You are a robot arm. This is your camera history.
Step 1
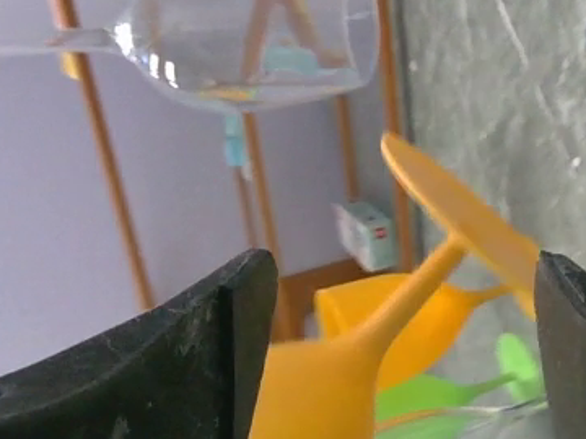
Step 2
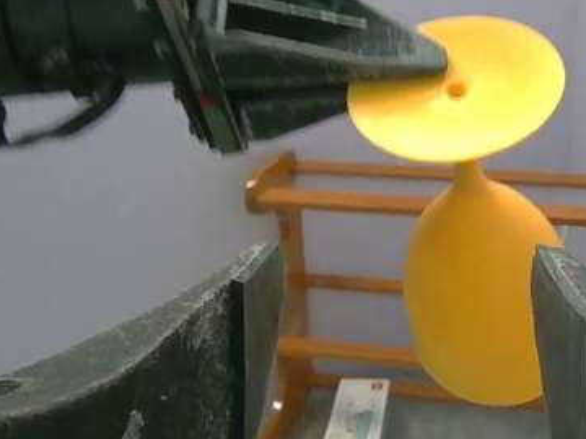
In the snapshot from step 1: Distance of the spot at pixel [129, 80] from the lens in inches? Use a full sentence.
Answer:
The camera's distance to the spot at pixel [129, 80] comes out to 39.7 in.
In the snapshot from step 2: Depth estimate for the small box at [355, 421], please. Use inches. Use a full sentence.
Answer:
The distance from the camera to the small box at [355, 421] is 28.9 in.
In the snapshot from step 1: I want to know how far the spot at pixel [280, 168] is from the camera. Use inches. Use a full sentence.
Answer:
Relative to the camera, the spot at pixel [280, 168] sits at a depth of 37.1 in.
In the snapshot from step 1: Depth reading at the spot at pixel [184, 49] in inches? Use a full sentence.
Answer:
The spot at pixel [184, 49] appears at a camera distance of 11.4 in.
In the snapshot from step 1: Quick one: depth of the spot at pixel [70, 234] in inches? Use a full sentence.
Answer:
Measured from the camera, the spot at pixel [70, 234] is 37.1 in away.
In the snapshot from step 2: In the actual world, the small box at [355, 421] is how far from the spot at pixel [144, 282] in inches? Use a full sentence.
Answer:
The segment joining the small box at [355, 421] and the spot at pixel [144, 282] has a length of 10.1 in.
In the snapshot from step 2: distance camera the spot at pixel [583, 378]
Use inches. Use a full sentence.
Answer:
In camera coordinates, the spot at pixel [583, 378] has a depth of 3.7 in.
